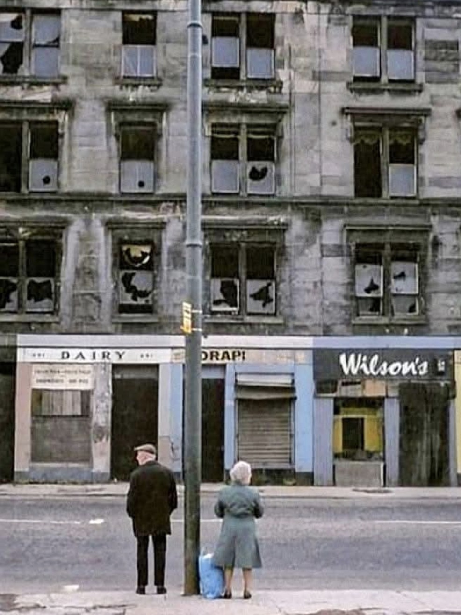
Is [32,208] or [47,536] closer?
[47,536]

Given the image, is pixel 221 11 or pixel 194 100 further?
pixel 221 11

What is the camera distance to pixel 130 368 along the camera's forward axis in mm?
27875

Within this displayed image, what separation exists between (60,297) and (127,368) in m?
2.70

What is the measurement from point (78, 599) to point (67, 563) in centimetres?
308

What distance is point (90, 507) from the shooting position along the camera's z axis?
21.2m

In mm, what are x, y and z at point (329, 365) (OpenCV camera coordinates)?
(2731, 1600, 27906)

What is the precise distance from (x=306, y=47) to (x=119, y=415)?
11733 mm

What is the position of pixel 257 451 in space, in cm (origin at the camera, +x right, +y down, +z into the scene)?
(74, 397, 2792)

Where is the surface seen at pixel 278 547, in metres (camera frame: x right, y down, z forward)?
(0.73, 3.61, 15.28)

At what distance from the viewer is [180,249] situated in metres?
28.2

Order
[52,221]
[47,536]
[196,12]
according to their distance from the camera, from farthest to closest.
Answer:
[52,221] > [47,536] > [196,12]

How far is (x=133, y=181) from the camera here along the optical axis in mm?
28562

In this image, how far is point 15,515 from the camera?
19.3 meters

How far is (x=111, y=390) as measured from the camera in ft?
91.1

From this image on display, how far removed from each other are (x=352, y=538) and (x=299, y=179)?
14.3 metres

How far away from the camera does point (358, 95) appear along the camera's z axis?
95.6 ft

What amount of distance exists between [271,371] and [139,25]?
10.6 meters

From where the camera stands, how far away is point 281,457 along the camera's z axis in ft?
91.8

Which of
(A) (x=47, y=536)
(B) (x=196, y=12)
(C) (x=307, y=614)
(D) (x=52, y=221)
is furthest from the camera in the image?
(D) (x=52, y=221)

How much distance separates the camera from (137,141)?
94.2ft

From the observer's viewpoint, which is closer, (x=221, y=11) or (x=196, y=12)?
(x=196, y=12)

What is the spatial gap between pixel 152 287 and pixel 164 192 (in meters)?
2.66
